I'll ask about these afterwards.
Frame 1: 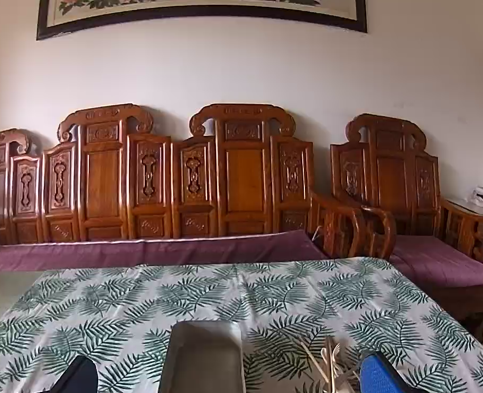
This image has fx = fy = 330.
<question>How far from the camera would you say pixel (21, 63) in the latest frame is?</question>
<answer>145 cm</answer>
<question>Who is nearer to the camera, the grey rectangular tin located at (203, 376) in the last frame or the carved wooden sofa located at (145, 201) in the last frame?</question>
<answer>the grey rectangular tin</answer>
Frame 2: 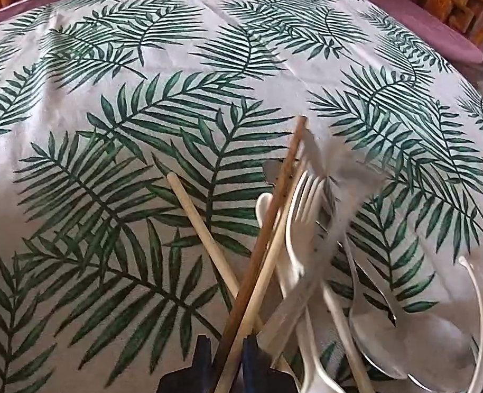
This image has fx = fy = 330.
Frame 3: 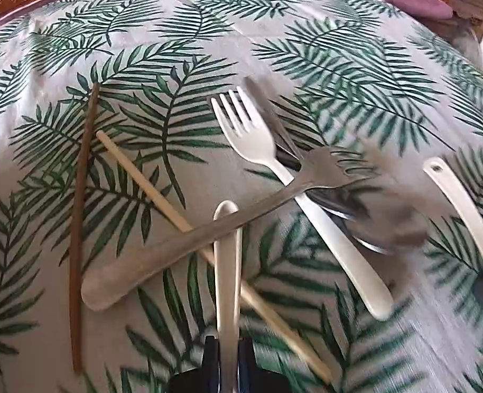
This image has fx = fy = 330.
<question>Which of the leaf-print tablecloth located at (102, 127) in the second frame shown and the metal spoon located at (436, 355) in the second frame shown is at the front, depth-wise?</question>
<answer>the metal spoon</answer>
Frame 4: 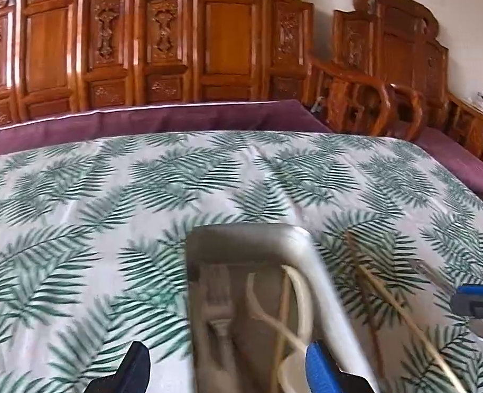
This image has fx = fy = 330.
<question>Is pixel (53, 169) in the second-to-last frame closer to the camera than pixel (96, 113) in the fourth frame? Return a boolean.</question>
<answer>true</answer>
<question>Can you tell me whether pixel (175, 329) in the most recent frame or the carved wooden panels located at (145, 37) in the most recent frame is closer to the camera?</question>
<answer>pixel (175, 329) in the most recent frame</answer>
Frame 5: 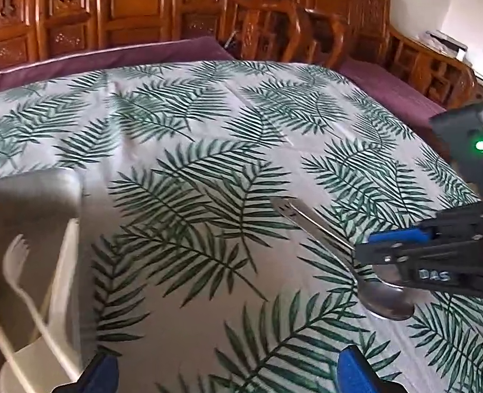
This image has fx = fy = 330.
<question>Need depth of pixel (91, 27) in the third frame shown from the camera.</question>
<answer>31 cm</answer>
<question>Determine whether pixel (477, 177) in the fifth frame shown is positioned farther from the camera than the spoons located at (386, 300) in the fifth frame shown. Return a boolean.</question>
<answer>false</answer>
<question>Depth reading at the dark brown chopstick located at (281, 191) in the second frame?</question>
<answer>17 cm</answer>
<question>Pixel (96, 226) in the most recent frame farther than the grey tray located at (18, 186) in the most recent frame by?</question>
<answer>4 cm</answer>
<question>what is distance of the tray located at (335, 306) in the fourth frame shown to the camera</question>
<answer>24 cm</answer>
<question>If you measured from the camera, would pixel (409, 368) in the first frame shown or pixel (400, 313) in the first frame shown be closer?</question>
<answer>pixel (409, 368) in the first frame shown</answer>
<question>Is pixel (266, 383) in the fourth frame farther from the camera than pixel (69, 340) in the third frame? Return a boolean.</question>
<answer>true</answer>
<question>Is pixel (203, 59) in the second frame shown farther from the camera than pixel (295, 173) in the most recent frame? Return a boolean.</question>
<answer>false</answer>
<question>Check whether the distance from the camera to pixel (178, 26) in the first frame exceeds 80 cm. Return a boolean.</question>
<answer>true</answer>
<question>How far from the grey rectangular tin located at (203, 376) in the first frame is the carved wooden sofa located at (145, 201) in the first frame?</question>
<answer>118 cm</answer>
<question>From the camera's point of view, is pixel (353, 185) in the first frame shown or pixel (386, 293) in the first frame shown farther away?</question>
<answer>pixel (353, 185) in the first frame shown</answer>
